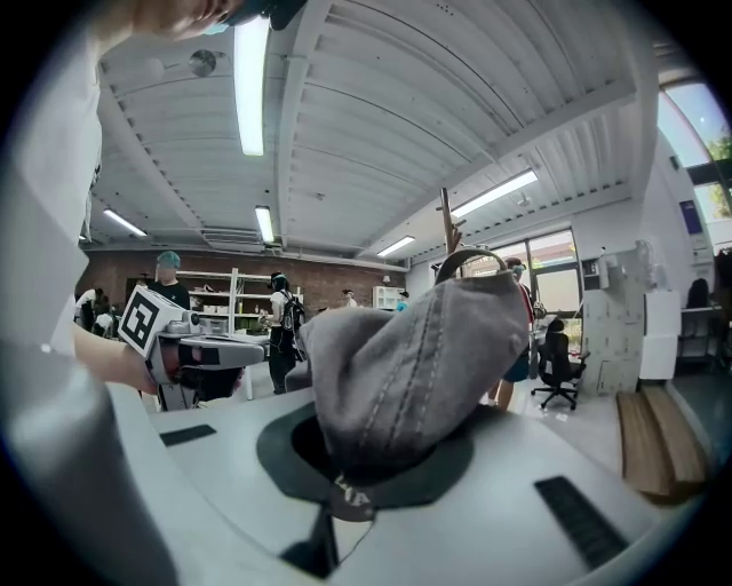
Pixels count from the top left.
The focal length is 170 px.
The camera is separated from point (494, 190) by 1.55 metres.
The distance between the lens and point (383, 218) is 3.13 metres.
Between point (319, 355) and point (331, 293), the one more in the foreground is point (319, 355).
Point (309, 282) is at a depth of 4.64 metres.
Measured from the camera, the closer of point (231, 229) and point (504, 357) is point (504, 357).
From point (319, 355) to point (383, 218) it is 3.42 metres.
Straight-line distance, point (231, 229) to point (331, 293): 2.99 metres.
